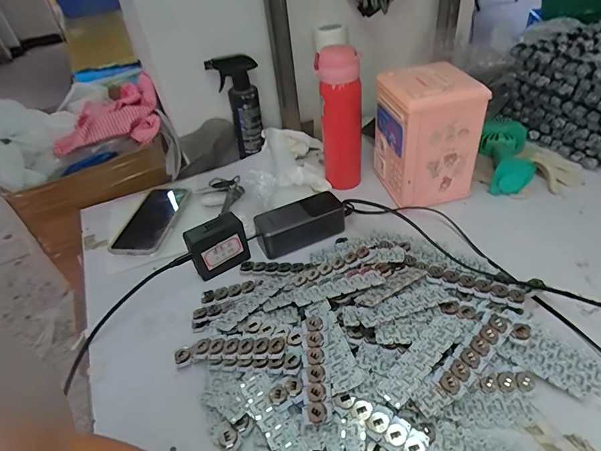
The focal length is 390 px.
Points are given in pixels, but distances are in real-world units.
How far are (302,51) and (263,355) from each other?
0.55 metres

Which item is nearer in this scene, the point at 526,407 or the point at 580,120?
the point at 526,407

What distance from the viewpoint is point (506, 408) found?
1.263 ft

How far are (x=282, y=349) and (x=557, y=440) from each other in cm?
27.2

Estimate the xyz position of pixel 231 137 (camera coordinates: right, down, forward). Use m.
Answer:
(-0.140, -0.178, 0.799)

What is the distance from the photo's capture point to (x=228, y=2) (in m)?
0.79

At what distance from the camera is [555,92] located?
697mm

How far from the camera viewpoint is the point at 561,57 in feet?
2.20

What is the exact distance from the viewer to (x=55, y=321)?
1.52 m

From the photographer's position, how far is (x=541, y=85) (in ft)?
2.35

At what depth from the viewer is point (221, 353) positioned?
442 millimetres

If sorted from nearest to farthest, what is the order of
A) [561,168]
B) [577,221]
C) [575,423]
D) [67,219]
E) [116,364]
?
[575,423]
[116,364]
[577,221]
[561,168]
[67,219]

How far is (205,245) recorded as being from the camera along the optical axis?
1.738 ft

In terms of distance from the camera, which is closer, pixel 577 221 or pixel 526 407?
pixel 526 407

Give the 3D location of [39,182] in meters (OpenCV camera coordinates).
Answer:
(-0.474, -0.078, 0.716)

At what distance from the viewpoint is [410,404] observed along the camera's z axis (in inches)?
14.88

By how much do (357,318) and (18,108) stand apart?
91.0 cm

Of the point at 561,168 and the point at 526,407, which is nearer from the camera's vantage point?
the point at 526,407

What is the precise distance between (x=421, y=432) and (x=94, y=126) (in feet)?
2.50

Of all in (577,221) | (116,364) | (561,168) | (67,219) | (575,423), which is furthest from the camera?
(67,219)

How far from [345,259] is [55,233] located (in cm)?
58.1

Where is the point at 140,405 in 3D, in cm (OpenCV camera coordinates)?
(-19.7, 22.1, 48.6)

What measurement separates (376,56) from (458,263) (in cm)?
54.5
